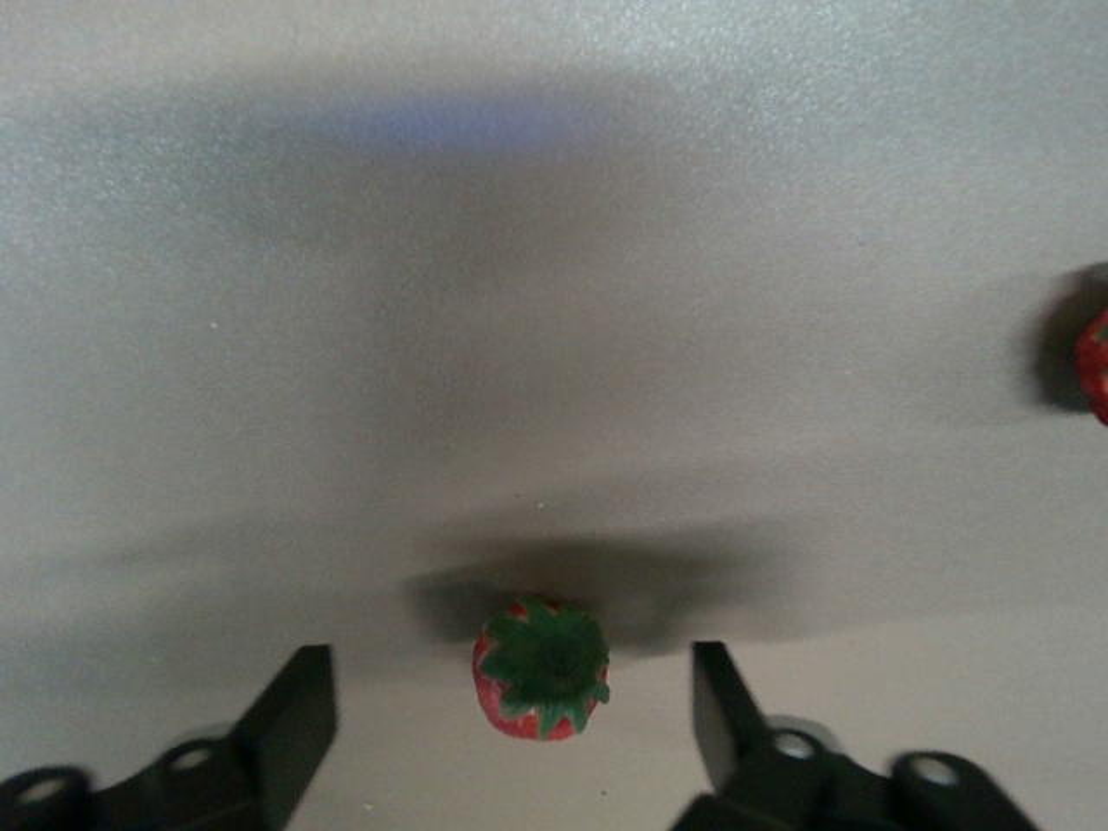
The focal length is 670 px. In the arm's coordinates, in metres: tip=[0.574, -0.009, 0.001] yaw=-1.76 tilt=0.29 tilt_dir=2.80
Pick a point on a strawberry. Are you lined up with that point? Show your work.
Strawberry: pixel (541, 653)
Spot straight below the gripper: (514, 662)
Error right in the picture ≈ 0.007 m
Error up in the picture ≈ 0.011 m
Picture right, in the arm's axes = (cos(yaw), sin(yaw)) = (cos(-1.76), sin(-1.76)) = (-0.188, -0.982)
Picture up, in the arm's axes = (-sin(yaw), cos(yaw)) = (0.982, -0.188)
Move = error right × picture right + error up × picture up = 0.007 × (-0.188, -0.982) + 0.011 × (0.982, -0.188) = (0.009, -0.009) m
New position = tip + move = (0.574, -0.009) + (0.009, -0.009) = (0.583, -0.018) m
Distance to move = √(0.009² + (-0.009)²) = 0.013 m
Lined up (within 0.02 m)? 0.013 < 0.02, so yes
